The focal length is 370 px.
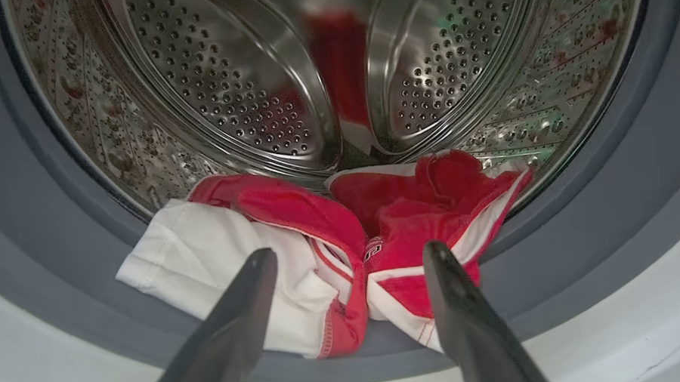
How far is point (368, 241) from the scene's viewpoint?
266mm

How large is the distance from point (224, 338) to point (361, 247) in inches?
7.21

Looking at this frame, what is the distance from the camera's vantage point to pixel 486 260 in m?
0.234

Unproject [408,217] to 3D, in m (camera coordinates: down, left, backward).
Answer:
(0.020, -0.050, -0.272)

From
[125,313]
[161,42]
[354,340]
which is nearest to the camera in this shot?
[125,313]

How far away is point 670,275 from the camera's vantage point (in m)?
0.186

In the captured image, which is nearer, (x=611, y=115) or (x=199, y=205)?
(x=611, y=115)

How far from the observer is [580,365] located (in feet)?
0.750

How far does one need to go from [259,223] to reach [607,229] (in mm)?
208

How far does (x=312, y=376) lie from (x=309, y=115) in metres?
0.346

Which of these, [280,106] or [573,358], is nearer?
[573,358]

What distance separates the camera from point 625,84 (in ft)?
0.624

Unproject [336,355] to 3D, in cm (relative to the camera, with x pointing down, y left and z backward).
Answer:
(9.5, 0.2, -21.3)

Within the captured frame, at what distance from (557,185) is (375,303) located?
136mm

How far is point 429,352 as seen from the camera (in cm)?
21.1

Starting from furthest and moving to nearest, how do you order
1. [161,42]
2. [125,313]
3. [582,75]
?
[161,42]
[582,75]
[125,313]

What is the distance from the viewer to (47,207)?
16.9 cm

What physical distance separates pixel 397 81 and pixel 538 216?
0.294 meters

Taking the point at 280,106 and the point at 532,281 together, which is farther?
the point at 280,106

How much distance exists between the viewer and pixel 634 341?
0.214m

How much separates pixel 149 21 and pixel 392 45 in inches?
11.00

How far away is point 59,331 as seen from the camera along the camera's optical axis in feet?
0.561

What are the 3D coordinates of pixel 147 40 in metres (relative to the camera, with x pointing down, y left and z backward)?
(-0.176, 0.225, -0.439)
